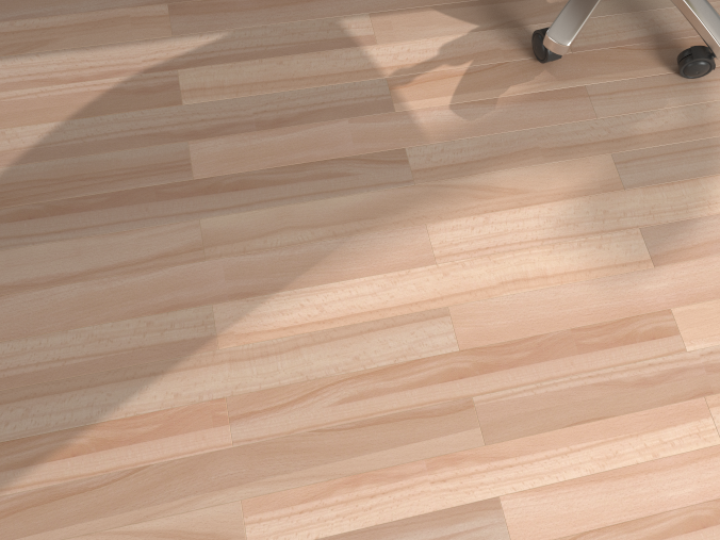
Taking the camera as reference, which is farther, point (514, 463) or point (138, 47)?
point (138, 47)

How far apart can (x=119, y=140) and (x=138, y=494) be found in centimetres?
67

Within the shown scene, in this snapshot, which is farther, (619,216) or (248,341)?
(619,216)

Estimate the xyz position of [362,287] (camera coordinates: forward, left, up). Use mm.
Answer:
(1729, -6, -30)

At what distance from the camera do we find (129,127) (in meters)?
1.83

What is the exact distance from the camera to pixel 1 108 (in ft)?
6.00

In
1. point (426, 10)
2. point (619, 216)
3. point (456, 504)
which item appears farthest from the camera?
point (426, 10)

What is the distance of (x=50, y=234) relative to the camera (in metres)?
1.73

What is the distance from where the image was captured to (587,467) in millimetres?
1625

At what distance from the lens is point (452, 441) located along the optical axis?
5.34 ft

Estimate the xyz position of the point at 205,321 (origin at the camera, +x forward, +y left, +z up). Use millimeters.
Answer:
(1686, 272, -88)

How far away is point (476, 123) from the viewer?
1886 mm

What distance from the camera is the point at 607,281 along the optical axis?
5.79 ft

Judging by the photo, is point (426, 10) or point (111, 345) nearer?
point (111, 345)

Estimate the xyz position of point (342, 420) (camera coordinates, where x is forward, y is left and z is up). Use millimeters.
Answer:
(1631, 29, -253)

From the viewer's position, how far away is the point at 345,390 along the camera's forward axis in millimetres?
1652

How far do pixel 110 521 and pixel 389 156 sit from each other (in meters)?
0.82

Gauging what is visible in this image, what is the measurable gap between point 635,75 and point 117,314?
1162mm

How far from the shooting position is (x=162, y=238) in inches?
68.6

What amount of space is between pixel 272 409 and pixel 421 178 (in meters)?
0.53

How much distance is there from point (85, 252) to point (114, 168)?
0.18 metres

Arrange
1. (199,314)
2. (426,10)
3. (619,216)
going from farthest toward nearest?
(426,10) → (619,216) → (199,314)

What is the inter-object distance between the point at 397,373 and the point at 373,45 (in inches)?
28.0
